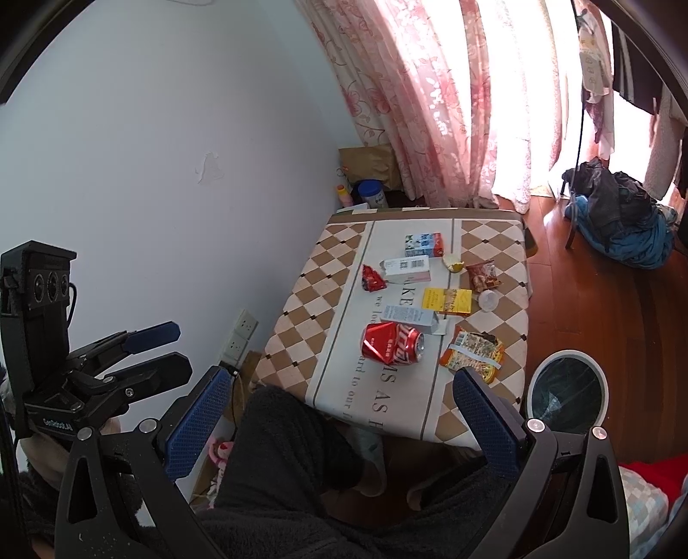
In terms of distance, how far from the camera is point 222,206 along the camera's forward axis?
31.74 inches

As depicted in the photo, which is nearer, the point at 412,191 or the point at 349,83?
the point at 349,83

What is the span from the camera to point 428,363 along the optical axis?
45.4 centimetres

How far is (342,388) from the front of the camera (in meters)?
0.491

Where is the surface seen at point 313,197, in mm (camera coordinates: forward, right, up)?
(1216, -141, 456)

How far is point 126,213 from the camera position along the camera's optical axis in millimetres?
525

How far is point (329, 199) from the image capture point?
1328mm

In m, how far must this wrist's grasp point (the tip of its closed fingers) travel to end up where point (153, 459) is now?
0.098

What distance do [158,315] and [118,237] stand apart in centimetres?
26.6

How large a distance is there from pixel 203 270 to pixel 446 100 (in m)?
1.102

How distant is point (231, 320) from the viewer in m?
0.893

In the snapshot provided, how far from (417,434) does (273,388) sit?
30.5 cm

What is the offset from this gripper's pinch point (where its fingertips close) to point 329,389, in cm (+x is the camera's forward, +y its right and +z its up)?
(37.1, -2.8, -15.6)

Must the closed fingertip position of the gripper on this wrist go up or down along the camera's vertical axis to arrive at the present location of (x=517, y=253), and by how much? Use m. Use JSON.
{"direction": "up", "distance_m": 0.123}

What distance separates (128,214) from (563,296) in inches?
59.14

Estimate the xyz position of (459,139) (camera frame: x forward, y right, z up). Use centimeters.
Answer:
(91.5, 50.0, 65.3)

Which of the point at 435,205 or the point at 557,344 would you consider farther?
the point at 435,205

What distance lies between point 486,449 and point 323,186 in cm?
134.3

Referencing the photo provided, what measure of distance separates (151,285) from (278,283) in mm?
544

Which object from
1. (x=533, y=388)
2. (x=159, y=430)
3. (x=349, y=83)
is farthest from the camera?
(x=349, y=83)

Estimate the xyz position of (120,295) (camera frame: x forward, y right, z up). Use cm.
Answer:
(54.0, -61.6, -0.9)

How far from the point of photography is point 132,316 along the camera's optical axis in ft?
1.897

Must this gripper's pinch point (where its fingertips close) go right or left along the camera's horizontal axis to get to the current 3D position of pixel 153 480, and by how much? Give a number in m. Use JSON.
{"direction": "left", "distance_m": 0.052}

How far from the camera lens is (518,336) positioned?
0.407 metres

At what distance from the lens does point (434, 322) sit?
18.90 inches

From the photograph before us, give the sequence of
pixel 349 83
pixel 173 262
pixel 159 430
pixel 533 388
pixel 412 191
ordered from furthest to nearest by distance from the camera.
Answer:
1. pixel 412 191
2. pixel 349 83
3. pixel 173 262
4. pixel 533 388
5. pixel 159 430

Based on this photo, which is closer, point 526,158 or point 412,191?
point 526,158
